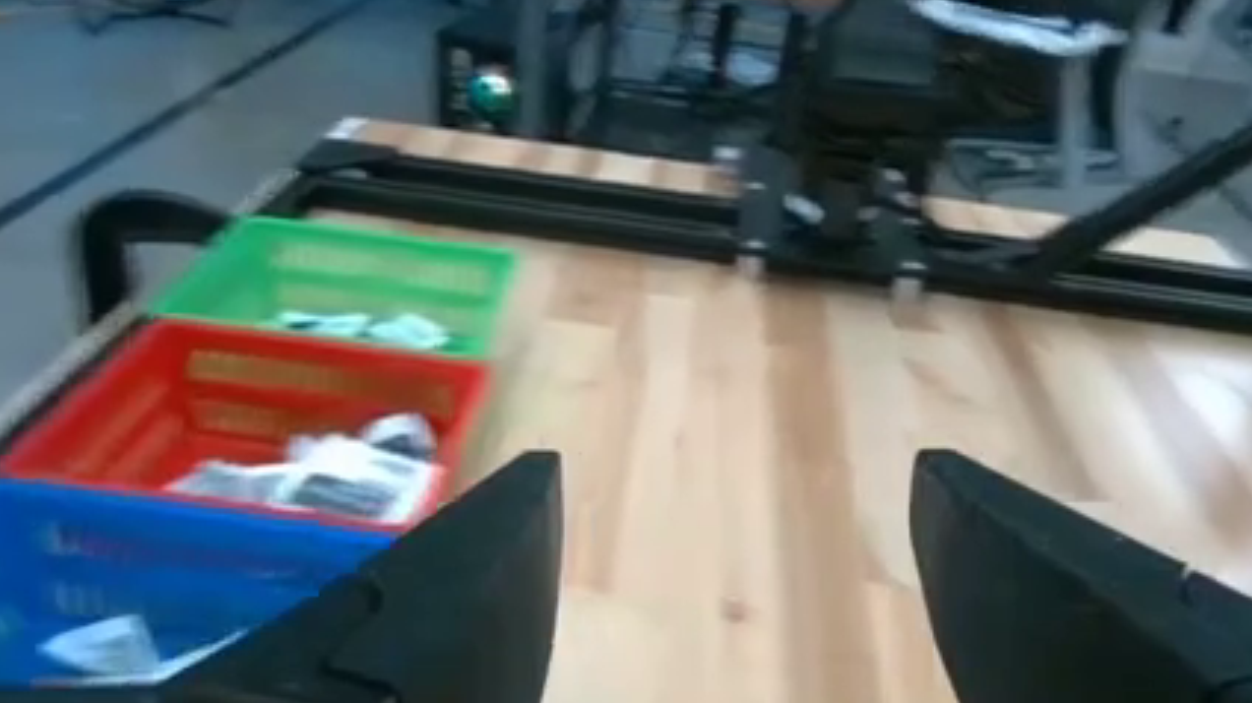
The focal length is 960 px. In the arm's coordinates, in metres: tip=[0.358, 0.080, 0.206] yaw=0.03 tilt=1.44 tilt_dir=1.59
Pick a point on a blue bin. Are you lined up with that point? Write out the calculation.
Blue bin: pixel (42, 559)
Where the gripper would land if lowered straight down: below the image
Error right in the image: about -0.217 m
Error up in the image: about 0.171 m
Image right, in the arm's axes = (cos(yaw), sin(yaw)) = (cos(0.03), sin(0.03)) = (1.000, 0.030)
Image up, in the arm's axes = (-sin(yaw), cos(yaw)) = (-0.030, 1.000)
Move = error right * image right + error up * image up = -0.217 * (1.000, 0.030) + 0.171 * (-0.030, 1.000) = (-0.222, 0.164) m
Goal = tip + move = (0.358, 0.080) + (-0.222, 0.164) = (0.136, 0.244) m
Distance to move = sqrt((-0.222)^2 + 0.164^2) = 0.276 m
Lined up (within 0.02 m)? 0.276 >= 0.02, so no
